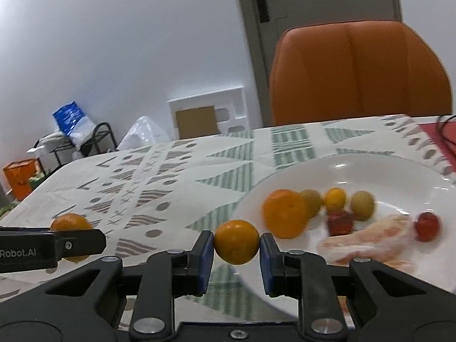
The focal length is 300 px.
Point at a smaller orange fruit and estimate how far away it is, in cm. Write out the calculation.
Location: (237, 241)
Endpoints: (236, 220), (236, 265)
Size in the image = 265 − 220 = 45 px
Physical size ≈ 2.0 cm
Distance from the camera = focal length × physical size ÷ size in the image = 300 × 2.0 ÷ 45 = 13.3 cm
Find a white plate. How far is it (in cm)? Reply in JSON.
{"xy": [372, 166], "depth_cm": 28.5}
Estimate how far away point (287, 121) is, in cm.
65.8
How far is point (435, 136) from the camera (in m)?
0.381
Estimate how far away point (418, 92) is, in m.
0.646
